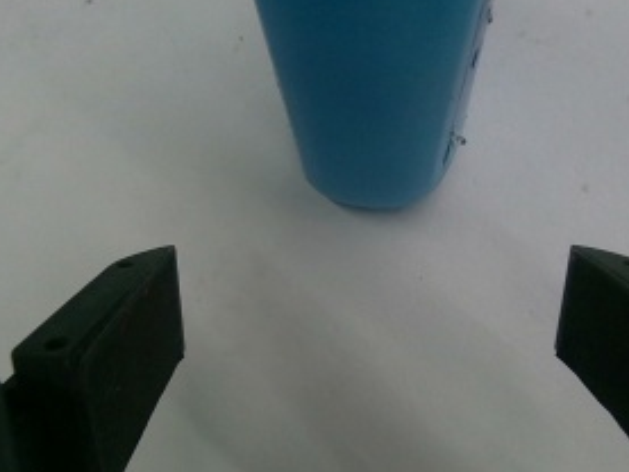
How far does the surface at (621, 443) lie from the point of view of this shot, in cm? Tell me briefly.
I'd estimate 12.2 centimetres.
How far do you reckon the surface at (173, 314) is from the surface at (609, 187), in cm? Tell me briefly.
The distance is about 12.8 centimetres.
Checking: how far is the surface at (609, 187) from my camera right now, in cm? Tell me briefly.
Estimated at 14.4 centimetres.
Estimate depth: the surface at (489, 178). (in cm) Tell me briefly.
Estimated at 14.9 centimetres.
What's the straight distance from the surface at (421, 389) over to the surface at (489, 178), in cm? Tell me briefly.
My estimate is 6.6 centimetres.
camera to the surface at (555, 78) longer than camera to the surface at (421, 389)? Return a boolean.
true
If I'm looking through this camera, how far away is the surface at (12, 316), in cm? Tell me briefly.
The surface at (12, 316) sits about 15.1 centimetres away.
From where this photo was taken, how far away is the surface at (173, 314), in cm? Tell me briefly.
Approximately 9.5 centimetres.
